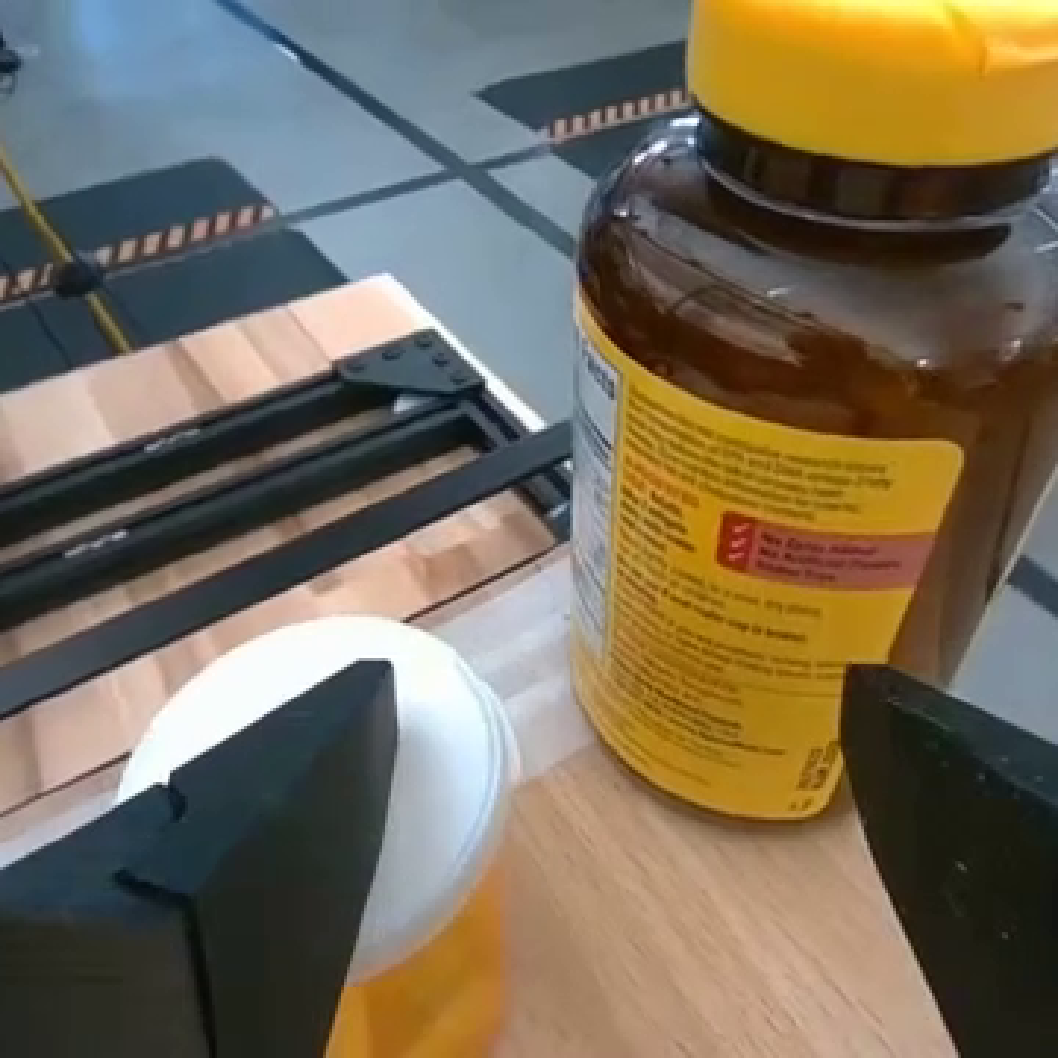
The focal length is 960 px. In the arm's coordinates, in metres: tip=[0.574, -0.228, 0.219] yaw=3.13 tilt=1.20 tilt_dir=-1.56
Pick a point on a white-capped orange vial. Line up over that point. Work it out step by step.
White-capped orange vial: pixel (442, 809)
Spot straight below the gripper: (621, 973)
Offset right in the image ≈ -0.021 m
Offset up in the image ≈ -0.012 m (measured parallel to the ground, though from here the point appears above the landing spot)
Image right, in the arm's axes = (cos(yaw), sin(yaw)) = (cos(3.13), sin(3.13)) = (-1.000, 0.012)
Image up, in the arm's axes = (-sin(yaw), cos(yaw)) = (-0.012, -1.000)
Move = offset right · image right + offset up · image up = -0.021 · (-1.000, 0.012) + (-0.012) · (-0.012, -1.000) = (0.021, 0.012) m
Target = tip + move = (0.574, -0.228) + (0.021, 0.012) = (0.595, -0.216) m
Distance to move = √(0.021² + 0.012²) = 0.024 m
Already lined up (within 0.02 m)? 0.024 ≥ 0.02, so no
